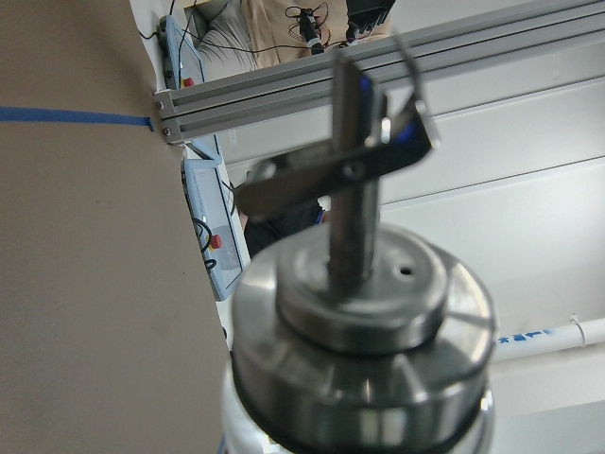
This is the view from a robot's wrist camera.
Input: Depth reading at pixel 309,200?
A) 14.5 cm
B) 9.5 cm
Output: A
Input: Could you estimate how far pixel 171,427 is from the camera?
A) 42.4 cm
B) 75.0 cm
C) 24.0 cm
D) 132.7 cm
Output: A
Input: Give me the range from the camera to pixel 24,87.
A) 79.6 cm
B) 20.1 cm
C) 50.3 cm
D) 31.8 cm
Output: D
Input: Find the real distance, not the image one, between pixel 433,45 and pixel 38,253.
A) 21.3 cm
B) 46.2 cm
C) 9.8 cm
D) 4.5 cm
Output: B
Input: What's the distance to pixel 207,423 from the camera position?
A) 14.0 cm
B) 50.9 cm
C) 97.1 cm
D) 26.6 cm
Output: B
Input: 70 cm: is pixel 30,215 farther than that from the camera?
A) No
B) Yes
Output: A
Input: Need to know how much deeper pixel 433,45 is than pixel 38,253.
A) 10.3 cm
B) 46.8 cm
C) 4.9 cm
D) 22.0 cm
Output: D
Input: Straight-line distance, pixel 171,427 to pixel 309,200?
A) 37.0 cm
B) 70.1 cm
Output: A
